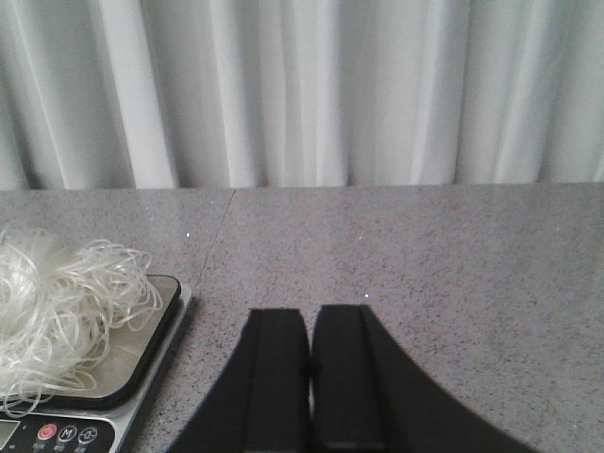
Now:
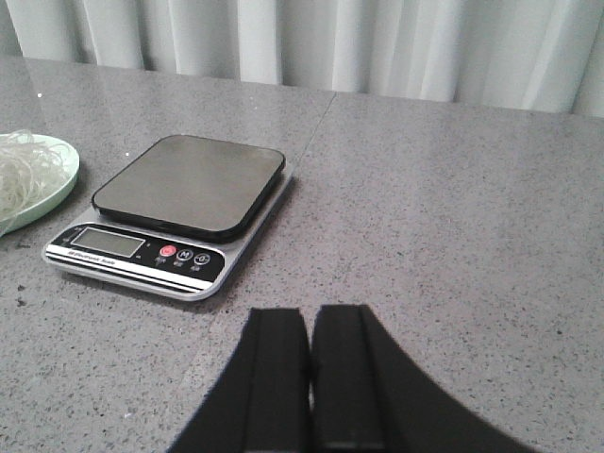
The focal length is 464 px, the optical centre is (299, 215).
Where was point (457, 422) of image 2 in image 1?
on the gripper
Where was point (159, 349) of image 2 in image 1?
out of view
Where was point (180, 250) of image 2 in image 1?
[62, 428]
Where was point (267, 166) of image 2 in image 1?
[160, 298]
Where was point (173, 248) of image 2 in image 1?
[53, 427]
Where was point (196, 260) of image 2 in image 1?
[81, 437]
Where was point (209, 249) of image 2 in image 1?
[97, 419]
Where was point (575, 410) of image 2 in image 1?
out of view
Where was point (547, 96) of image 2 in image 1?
[431, 170]
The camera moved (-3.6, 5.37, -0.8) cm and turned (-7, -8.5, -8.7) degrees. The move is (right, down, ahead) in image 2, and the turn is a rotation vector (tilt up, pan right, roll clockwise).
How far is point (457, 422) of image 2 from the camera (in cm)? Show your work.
Same point in image 1: it moves with the camera, so can't triangulate
Depth ~ 6.8 cm
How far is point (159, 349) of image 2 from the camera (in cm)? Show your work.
Same point in image 1: out of view, so can't triangulate
Depth ~ 31.4 cm
